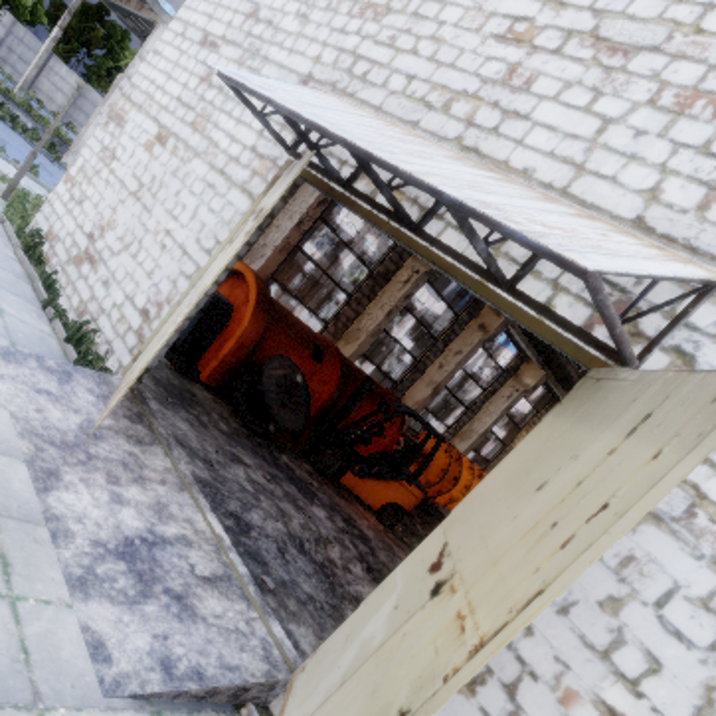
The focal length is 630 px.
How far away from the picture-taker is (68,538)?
18.1 ft

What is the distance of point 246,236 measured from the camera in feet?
22.2

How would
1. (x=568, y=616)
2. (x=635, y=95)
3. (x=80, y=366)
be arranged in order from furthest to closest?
(x=80, y=366)
(x=635, y=95)
(x=568, y=616)

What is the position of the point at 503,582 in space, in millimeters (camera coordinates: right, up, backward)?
(791, -1247, -3409)

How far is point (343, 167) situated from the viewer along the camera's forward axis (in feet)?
28.2

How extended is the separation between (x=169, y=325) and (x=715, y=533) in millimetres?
6206

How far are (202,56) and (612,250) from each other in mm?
9899

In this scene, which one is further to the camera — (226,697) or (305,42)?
(305,42)

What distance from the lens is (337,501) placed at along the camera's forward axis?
12.6 meters

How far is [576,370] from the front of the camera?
29.4 meters

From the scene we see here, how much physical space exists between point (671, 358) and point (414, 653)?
3181 mm

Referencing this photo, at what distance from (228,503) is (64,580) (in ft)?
10.6

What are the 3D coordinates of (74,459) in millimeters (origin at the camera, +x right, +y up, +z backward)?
(-3181, -1148, -6719)

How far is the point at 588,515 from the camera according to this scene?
10.6ft

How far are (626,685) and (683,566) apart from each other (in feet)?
3.04

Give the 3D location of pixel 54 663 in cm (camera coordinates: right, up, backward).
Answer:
(-222, -222, -415)

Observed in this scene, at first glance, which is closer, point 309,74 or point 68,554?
point 68,554

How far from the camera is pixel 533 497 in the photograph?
13.6ft

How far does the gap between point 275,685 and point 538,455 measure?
10.5ft

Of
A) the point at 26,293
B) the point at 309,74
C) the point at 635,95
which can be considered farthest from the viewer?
the point at 26,293

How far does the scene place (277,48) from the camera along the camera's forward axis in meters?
10.8

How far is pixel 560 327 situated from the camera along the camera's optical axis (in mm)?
5856
